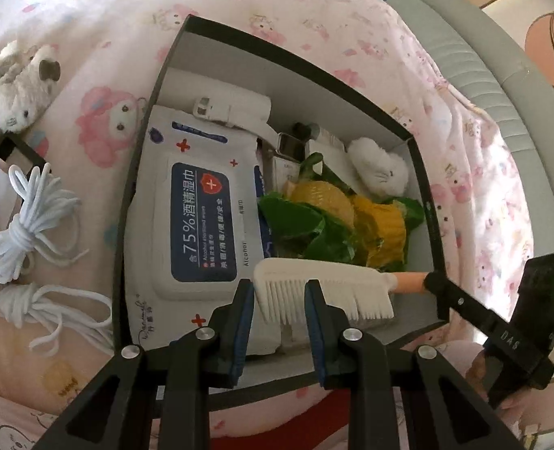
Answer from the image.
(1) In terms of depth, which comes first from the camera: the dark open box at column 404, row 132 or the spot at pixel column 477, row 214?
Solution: The dark open box at column 404, row 132.
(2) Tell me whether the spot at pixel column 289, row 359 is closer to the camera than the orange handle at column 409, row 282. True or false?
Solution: True.
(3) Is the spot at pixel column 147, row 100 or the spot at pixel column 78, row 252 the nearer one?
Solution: The spot at pixel column 78, row 252.
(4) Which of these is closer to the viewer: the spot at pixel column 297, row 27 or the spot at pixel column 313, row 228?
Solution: The spot at pixel column 313, row 228.
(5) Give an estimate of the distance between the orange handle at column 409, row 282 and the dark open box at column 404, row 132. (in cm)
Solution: 19.8 centimetres.
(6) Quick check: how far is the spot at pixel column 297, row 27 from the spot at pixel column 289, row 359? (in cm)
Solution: 55.4 centimetres.
